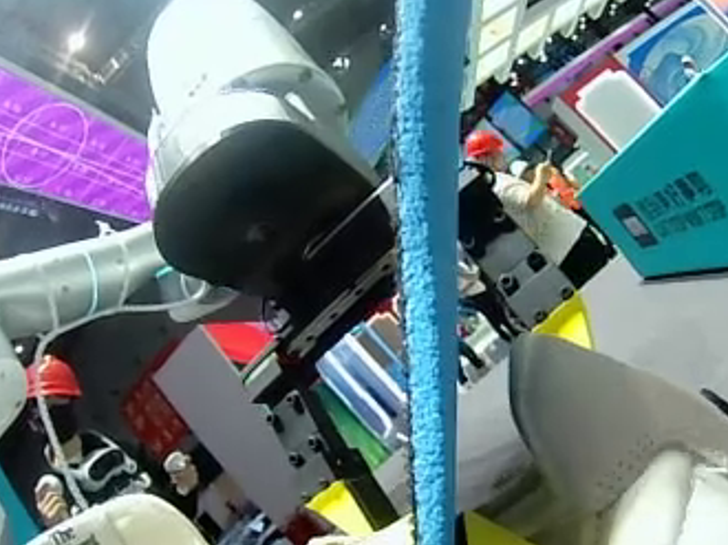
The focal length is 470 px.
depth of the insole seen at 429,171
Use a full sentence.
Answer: Seen from the camera, the insole seen at 429,171 lies at a depth of 6.3 cm.
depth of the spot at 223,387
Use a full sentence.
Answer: Seen from the camera, the spot at 223,387 lies at a depth of 469.6 cm.
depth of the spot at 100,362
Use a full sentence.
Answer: Seen from the camera, the spot at 100,362 lies at a depth of 517.5 cm.
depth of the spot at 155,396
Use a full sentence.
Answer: Seen from the camera, the spot at 155,396 lies at a depth of 506.2 cm.
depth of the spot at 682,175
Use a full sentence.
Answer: Seen from the camera, the spot at 682,175 lies at a depth of 29.5 cm.
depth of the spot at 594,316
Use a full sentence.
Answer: Seen from the camera, the spot at 594,316 lies at a depth of 59.0 cm.
